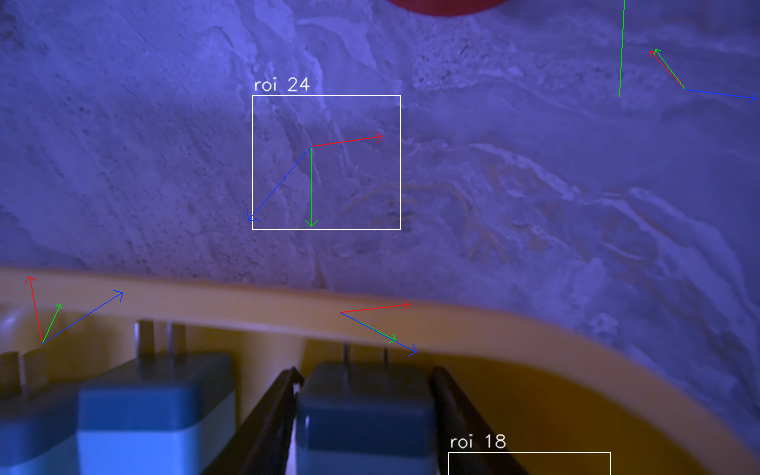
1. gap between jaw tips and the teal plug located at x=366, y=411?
Something like 2.3 cm.
